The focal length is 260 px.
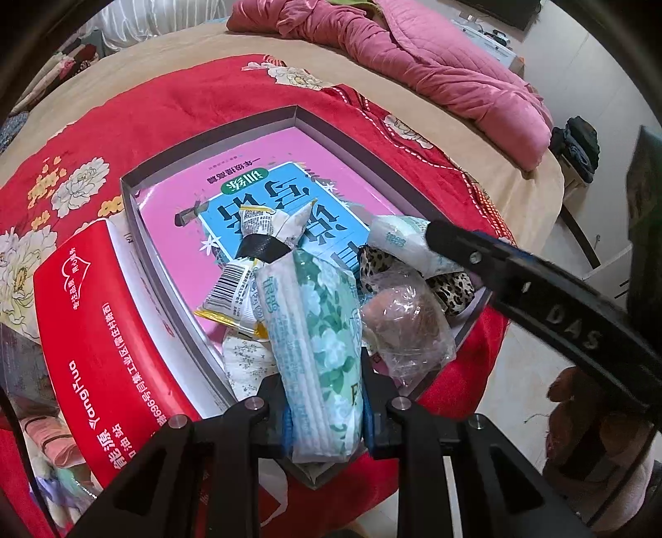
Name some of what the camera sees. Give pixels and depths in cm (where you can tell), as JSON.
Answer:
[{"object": "clear bag", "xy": [406, 326]}, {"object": "black band", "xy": [265, 244]}, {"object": "white pack", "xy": [396, 242], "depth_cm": 15.5}, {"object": "red box", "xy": [95, 323]}, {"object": "shallow grey tray", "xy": [343, 137], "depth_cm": 24.1}, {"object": "green floral tissue pack", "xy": [314, 331], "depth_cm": 8.0}]

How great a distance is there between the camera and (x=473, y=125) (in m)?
0.421

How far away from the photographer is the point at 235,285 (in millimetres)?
143

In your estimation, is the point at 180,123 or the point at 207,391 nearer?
the point at 207,391

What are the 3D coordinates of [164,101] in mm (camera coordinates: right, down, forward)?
(-277, -317, 270)

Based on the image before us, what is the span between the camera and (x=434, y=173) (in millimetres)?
286

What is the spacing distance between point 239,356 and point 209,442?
0.278ft

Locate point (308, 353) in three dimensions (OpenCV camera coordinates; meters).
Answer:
(-0.006, 0.020, 0.078)

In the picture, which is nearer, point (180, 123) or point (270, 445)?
point (270, 445)

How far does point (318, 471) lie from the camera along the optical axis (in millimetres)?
124

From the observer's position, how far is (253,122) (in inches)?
9.34

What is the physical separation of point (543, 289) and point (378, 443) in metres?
0.071

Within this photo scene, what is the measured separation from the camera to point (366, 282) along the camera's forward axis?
6.98 inches

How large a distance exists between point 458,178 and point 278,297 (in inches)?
12.32

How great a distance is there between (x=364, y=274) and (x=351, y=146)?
156 mm

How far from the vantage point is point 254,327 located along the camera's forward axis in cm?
14.5

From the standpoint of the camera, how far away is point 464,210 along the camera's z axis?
0.270 metres

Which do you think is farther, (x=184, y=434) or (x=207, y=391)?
(x=207, y=391)
